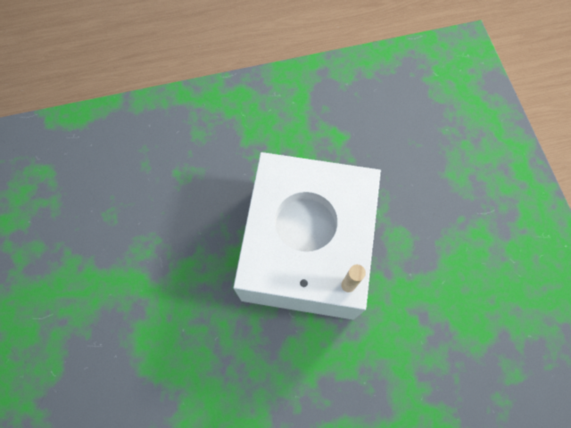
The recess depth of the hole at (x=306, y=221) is 1.4cm.
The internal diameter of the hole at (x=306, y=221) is 4.1cm.
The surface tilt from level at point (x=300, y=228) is 0 degrees.
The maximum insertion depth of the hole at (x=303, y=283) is 0.6cm.
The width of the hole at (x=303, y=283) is 0.5cm.
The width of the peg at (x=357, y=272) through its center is 0.9cm.
